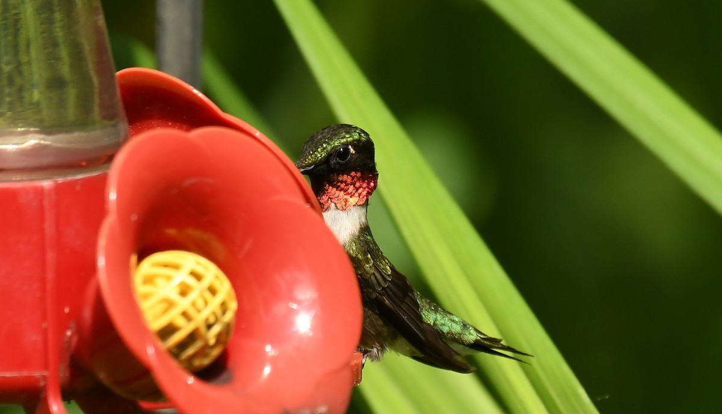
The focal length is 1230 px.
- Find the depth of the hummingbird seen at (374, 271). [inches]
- 10.6 inches
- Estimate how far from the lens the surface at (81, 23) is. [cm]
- 18.1 centimeters
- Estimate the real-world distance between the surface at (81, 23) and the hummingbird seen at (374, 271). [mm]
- 108 millimeters
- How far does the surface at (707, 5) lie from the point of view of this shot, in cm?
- 40.3 centimeters
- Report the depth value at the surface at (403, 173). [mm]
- 248 millimeters
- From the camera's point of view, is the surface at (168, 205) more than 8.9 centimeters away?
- yes
